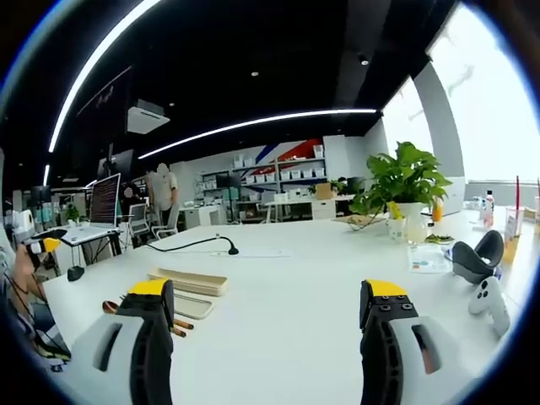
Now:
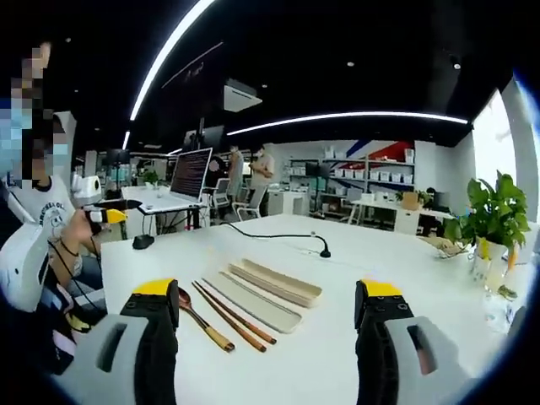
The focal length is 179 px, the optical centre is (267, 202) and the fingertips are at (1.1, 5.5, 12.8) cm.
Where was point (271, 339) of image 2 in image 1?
[188, 325]
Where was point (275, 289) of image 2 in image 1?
[188, 287]
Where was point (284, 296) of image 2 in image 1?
[196, 291]
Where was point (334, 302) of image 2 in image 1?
[244, 288]
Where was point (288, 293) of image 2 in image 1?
[199, 287]
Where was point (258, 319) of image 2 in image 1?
[176, 312]
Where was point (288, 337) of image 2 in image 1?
[204, 322]
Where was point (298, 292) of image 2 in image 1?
[207, 284]
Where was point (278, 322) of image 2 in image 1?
[193, 311]
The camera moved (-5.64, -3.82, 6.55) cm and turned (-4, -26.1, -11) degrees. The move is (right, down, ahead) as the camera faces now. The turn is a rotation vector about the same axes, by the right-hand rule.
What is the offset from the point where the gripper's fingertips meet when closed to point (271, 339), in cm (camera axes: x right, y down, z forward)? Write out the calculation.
Match in image 1: (188, 325)
Lens distortion: too large to triangulate
Estimated depth ≈ 20.8 cm
Right of the camera ≈ 0.6 cm
Down from the camera ≈ 20.6 cm
From the fingertips = (right, down, depth) - fingertips = (0.6, 20.6, 20.8) - (1.1, 5.5, 12.8) = (-0.5, 15.1, 8.0) cm
Between the fingers? no
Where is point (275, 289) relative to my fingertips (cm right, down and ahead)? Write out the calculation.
Match in image 1: (188, 287)
Lens distortion: large, but it has little effect on this depth
With the camera's turn undone = (188, 287) rotated by (4, 26.1, 11) degrees = (263, 258)
Shift in y = 258 - 289 = -31 px
Pixels from centre = 258 - 202 = 56 px
Depth = (focal length * move down - pixels from centre * move ahead) / shift = (179 * (-3.82) - 56 * 6.55) / (-31) = (-683.78 - 366.8) / (-31) = -1050.58 / (-31) = 33.9 cm
Right of the camera ≈ 1.7 cm
Down from the camera ≈ 18.3 cm
From the fingertips = (right, down, depth) - fingertips = (1.7, 18.3, 33.9) - (1.1, 5.5, 12.8) = (0.6, 12.8, 21.1) cm
Between the fingers? no
